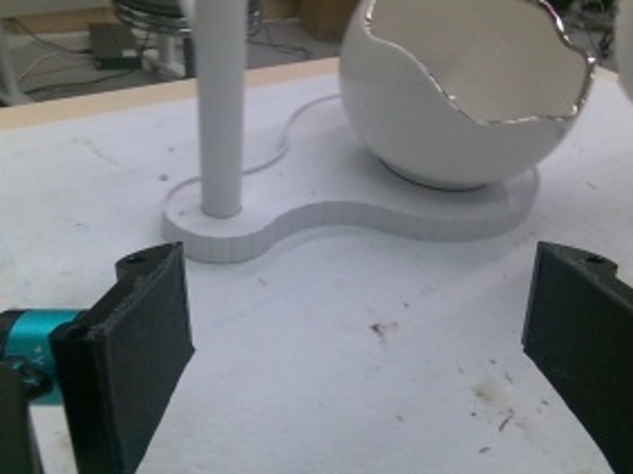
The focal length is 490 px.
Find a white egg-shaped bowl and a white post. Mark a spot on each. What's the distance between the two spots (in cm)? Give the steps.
White egg-shaped bowl: at (464, 72), depth ≈ 31.9 cm
White post: at (218, 36), depth ≈ 18.7 cm
Gap across the image ≈ 14.2 cm
Depth gap = 31.9 − 18.7 = 13.2 cm
Total distance = √(gap across the image² + depth gap²) = √(14.2² + 13.2²) = 19.4 cm
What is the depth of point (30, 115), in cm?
32.1
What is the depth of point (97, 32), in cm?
200.0
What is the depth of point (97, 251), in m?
0.227
